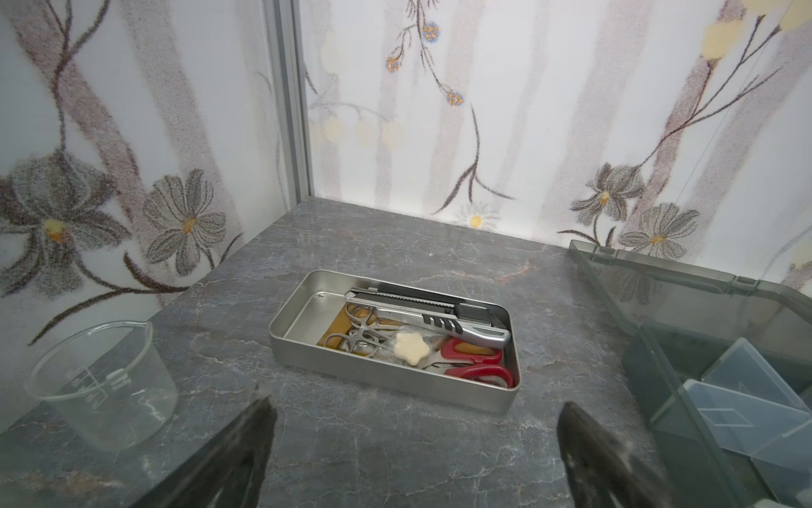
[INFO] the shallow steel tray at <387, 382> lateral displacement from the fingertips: Left by 0.02 meters.
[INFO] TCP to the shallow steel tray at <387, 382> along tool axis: 0.09 meters.
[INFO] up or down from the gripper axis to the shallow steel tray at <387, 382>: Down.
